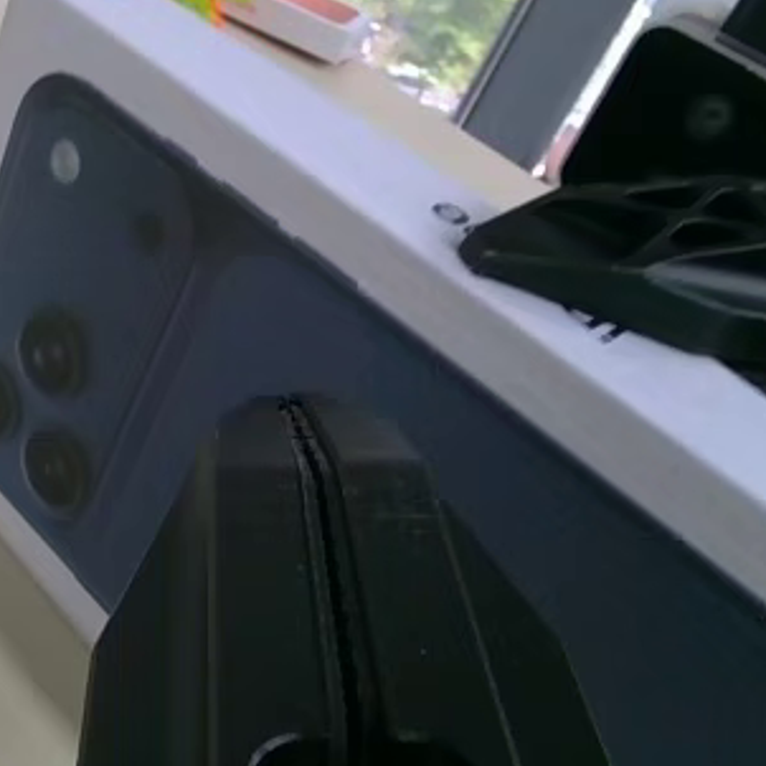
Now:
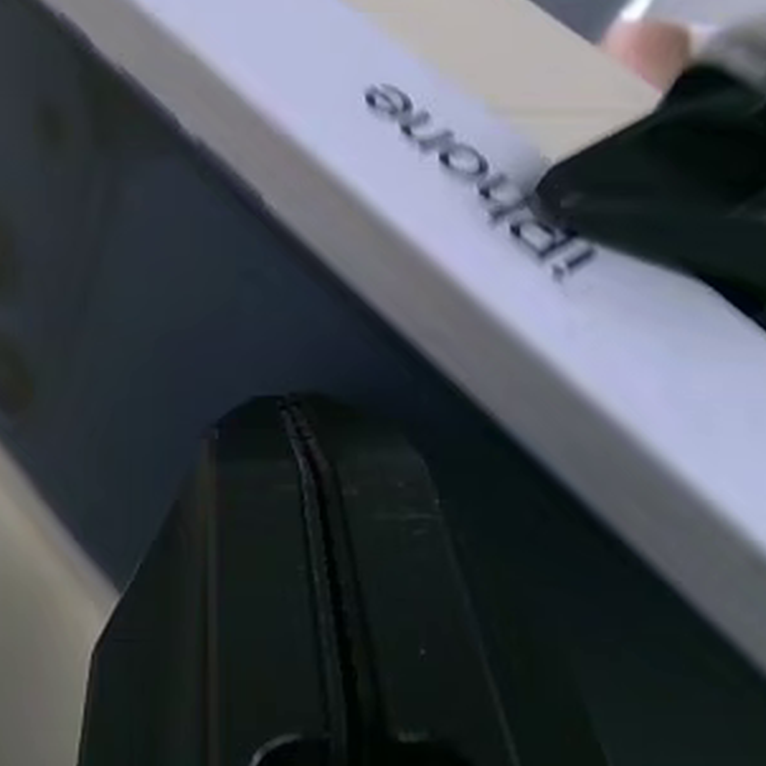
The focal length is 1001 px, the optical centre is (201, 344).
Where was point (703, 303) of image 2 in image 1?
hidden
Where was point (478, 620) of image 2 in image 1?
on the gripper
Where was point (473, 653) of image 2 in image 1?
on the gripper
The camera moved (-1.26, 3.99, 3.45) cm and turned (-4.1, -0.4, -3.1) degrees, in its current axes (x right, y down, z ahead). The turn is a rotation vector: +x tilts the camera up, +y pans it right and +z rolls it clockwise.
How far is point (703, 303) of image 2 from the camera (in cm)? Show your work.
Same point in image 1: hidden, so can't triangulate
Estimated depth ≈ 10.0 cm
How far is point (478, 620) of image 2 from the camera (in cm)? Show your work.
Same point in image 1: it moves with the camera, so can't triangulate
Estimated depth ≈ 6.2 cm
